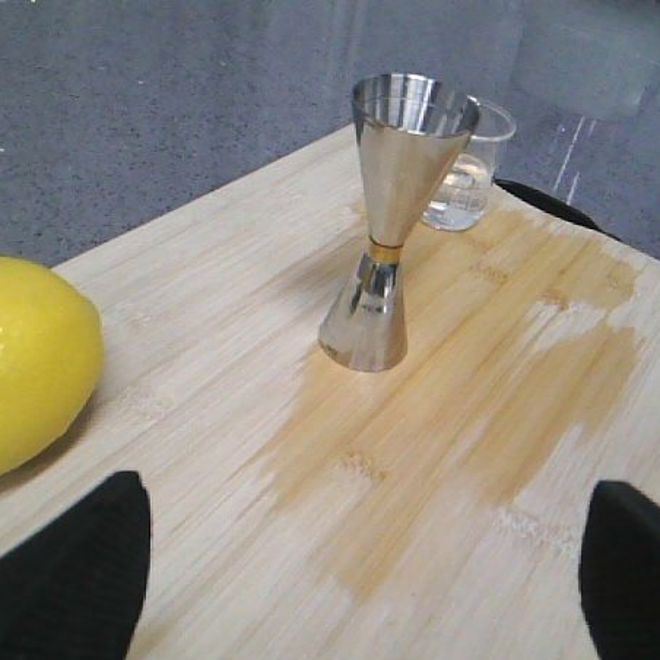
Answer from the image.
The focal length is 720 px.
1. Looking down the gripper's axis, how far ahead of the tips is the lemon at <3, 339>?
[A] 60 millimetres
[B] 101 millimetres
B
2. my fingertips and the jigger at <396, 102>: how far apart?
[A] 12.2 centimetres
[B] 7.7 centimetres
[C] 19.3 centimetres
C
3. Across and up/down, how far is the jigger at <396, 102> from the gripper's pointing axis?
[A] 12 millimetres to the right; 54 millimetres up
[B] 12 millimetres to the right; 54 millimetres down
A
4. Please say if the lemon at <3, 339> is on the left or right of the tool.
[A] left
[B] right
A
